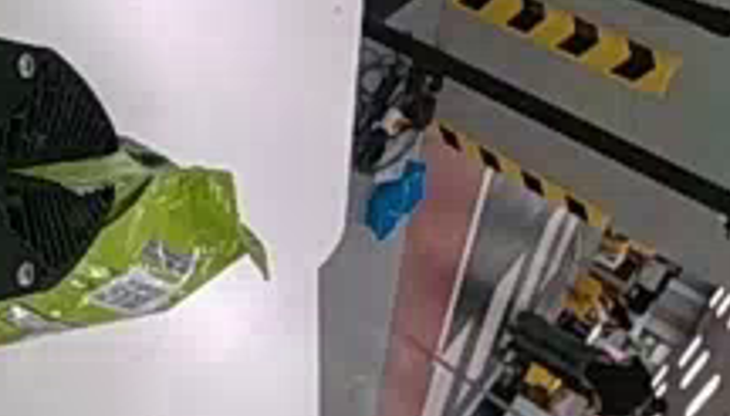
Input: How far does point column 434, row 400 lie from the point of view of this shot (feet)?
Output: roughly 22.1 feet
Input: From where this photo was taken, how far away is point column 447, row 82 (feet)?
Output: roughly 9.1 feet
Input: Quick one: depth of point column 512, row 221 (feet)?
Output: roughly 18.1 feet
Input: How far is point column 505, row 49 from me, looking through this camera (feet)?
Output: roughly 8.3 feet
